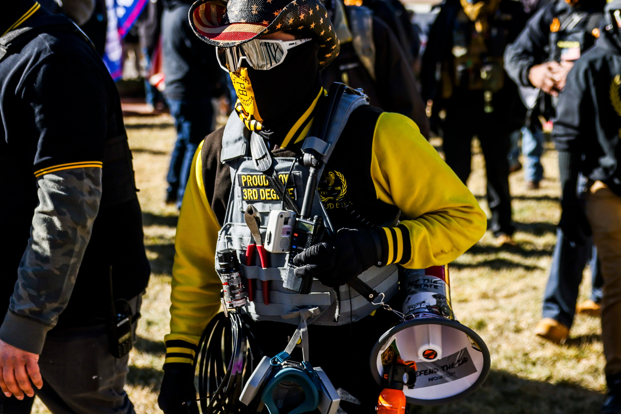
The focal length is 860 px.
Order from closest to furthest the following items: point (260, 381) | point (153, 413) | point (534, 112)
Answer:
point (260, 381)
point (153, 413)
point (534, 112)

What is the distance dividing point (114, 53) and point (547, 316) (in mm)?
7253

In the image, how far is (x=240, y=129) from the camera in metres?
2.57

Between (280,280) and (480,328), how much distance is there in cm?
367

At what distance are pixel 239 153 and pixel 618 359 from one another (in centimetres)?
304

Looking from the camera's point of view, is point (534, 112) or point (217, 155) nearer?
point (217, 155)

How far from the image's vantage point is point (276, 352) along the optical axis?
2.58m

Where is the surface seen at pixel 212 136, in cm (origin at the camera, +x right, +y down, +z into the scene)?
(-31, -22, 270)

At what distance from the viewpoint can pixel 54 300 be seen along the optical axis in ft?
8.38

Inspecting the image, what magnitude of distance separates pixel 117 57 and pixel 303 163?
929 cm

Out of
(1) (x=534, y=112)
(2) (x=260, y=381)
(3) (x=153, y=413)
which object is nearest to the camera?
(2) (x=260, y=381)

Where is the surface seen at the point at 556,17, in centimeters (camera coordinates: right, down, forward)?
(180, -139, 616)

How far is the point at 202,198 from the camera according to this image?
8.82 ft

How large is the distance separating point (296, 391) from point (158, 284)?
4646 millimetres

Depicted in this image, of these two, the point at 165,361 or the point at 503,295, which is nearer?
the point at 165,361

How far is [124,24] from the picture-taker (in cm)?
1085

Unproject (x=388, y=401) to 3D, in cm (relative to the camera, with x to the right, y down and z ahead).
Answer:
(22, 54, 237)

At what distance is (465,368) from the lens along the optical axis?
2.41m

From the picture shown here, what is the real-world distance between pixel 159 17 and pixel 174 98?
13.3 ft

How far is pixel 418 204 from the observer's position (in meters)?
2.46

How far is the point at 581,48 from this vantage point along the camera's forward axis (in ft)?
18.6

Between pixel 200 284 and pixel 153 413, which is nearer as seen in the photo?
pixel 200 284

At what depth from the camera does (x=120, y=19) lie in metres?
10.9
